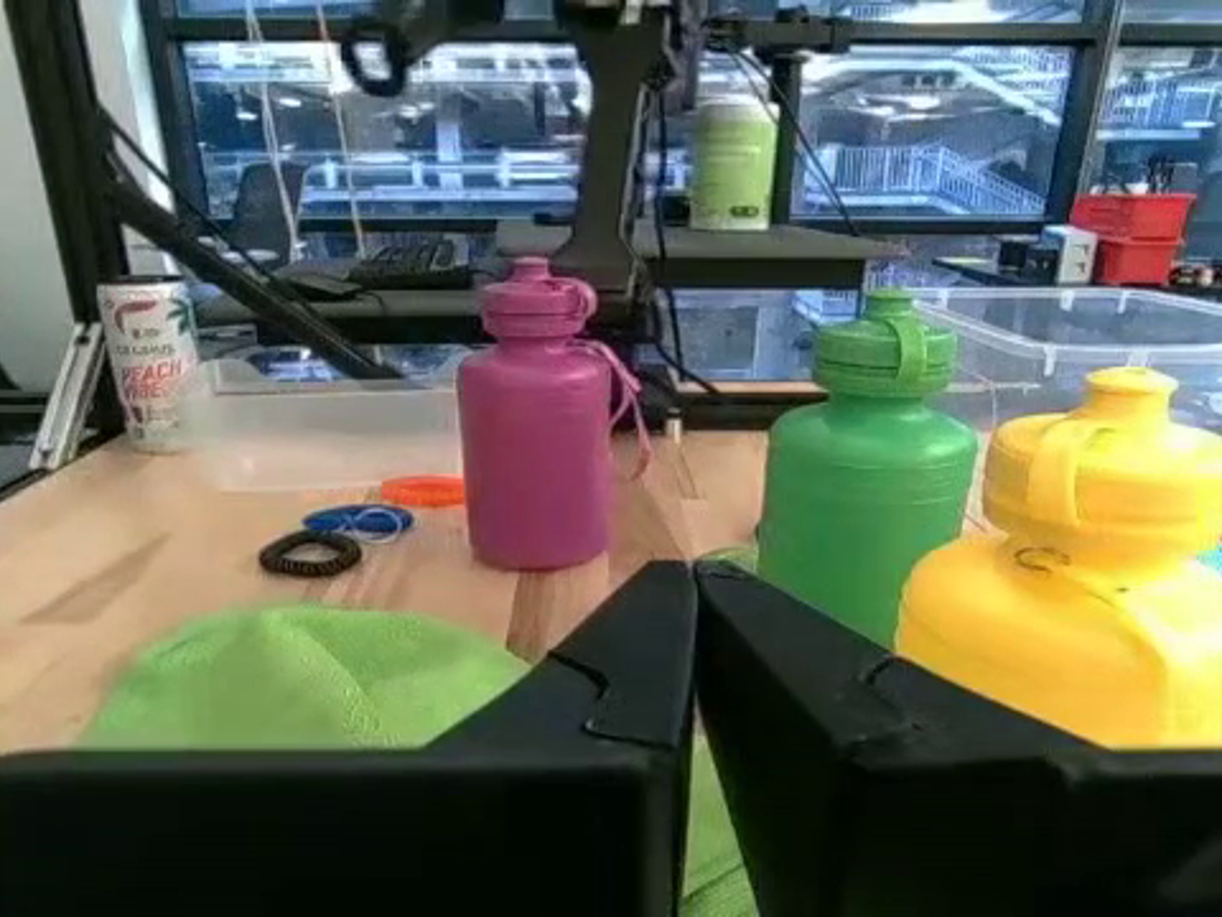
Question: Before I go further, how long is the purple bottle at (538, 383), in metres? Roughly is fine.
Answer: around 0.17 metres

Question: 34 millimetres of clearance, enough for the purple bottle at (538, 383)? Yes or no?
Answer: no

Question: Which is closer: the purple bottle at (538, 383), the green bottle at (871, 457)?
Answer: The green bottle is the nearer one.

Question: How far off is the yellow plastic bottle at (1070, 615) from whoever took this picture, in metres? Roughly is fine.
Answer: It's 0.17 metres away.

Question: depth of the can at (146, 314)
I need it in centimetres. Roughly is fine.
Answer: The depth is 62 centimetres.

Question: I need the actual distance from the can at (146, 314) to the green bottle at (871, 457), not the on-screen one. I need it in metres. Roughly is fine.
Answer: Estimated: 0.55 metres.

